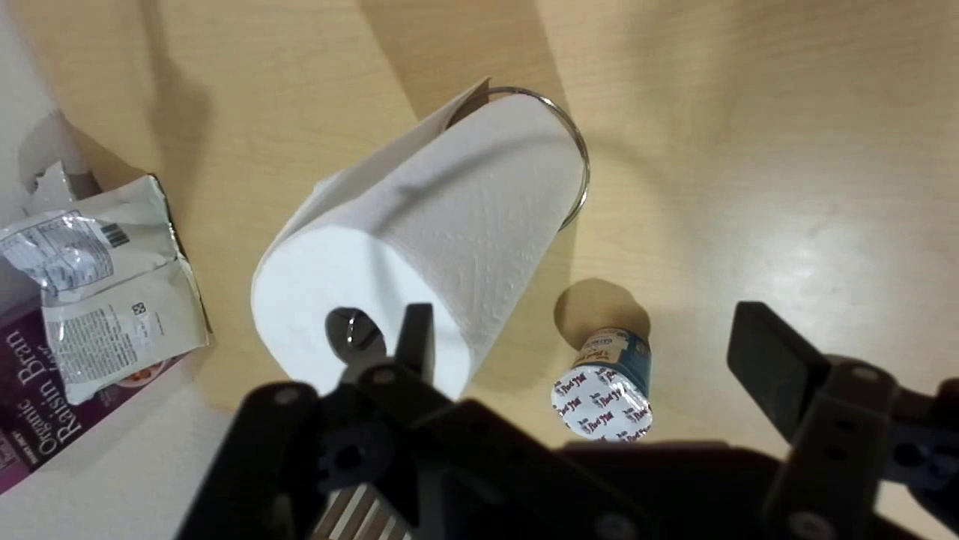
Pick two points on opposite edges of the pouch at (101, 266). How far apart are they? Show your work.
True span: about 25.7 cm
Edges: (72, 203), (148, 367)
Apparent span = sqrt((148 - 72)^2 + (367 - 203)^2) = 181 px
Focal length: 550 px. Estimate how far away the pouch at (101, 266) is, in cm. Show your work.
Distance from the camera = focal length * true span / apparent span = 550 * 25.7 / 181 = 78.1 cm
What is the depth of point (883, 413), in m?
0.10
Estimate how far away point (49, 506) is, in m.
0.82
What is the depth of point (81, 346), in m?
0.75
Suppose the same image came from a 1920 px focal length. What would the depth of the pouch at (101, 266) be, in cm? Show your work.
Distance from the camera = focal length * true span / apparent span = 1920 * 25.7 / 181 = 272.6 cm
